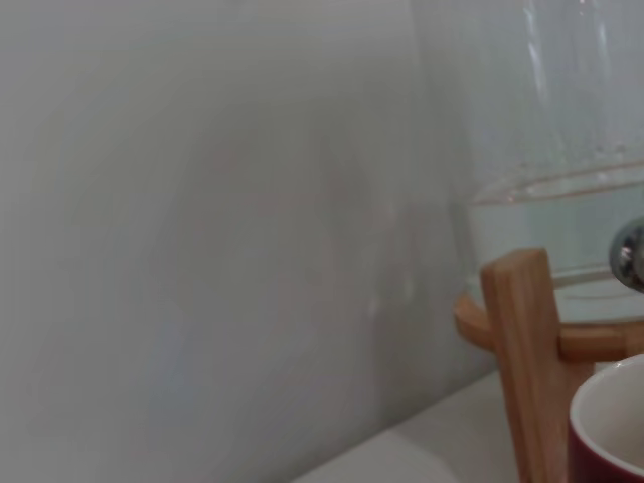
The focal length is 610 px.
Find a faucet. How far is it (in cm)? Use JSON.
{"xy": [632, 256], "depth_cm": 25.2}
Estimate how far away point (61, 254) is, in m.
0.329
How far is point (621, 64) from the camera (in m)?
0.389
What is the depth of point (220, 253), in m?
0.384
